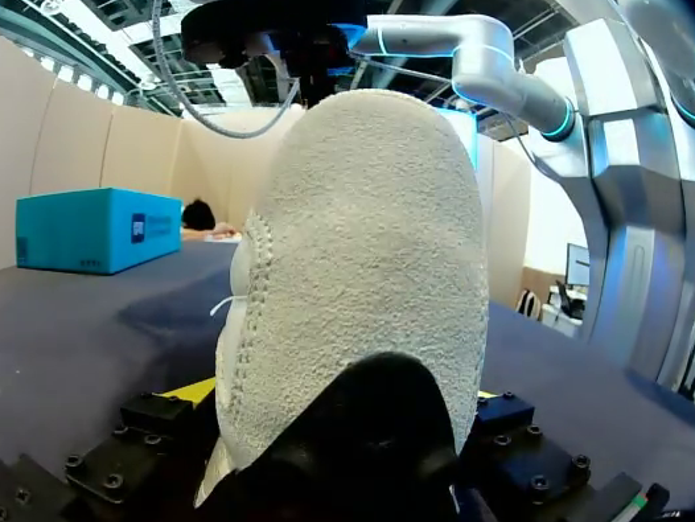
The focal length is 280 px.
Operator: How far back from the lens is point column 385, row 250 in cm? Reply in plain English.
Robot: Around 5.7 centimetres.
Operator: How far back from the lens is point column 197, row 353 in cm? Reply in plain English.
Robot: Around 17.2 centimetres.
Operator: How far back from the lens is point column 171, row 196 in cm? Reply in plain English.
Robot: Around 232.2 centimetres.
